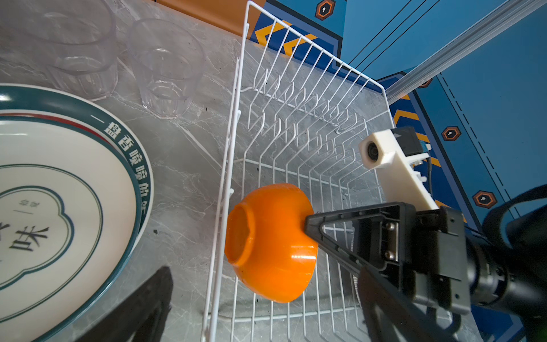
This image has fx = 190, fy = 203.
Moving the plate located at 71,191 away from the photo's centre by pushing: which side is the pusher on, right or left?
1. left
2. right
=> 2
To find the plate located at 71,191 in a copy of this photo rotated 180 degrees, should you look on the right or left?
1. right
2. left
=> 1
